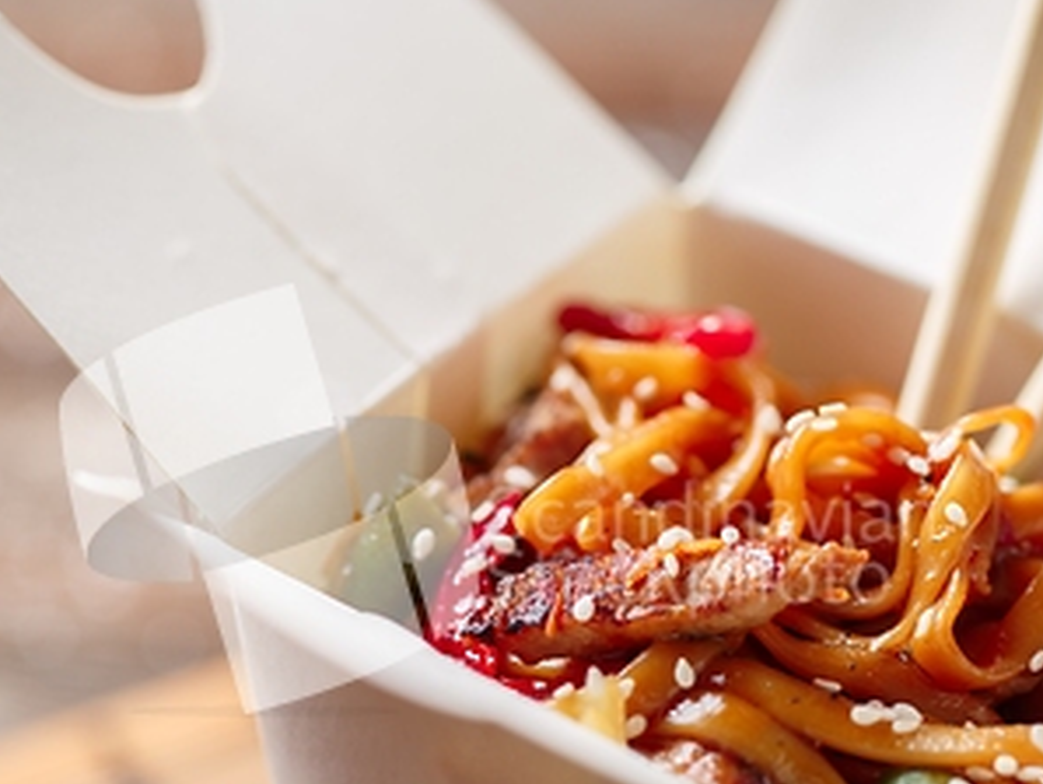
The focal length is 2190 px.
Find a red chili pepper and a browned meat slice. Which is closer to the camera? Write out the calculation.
Red chili pepper: pixel (670, 327), depth ≈ 29.1 cm
Browned meat slice: pixel (659, 596), depth ≈ 23.5 cm
Compare the depths: 23.5 < 29.1
Closer: browned meat slice
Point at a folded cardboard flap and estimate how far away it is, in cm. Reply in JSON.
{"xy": [131, 218], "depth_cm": 25.0}
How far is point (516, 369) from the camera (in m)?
0.299
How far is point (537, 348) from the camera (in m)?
0.302
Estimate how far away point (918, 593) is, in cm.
24.3
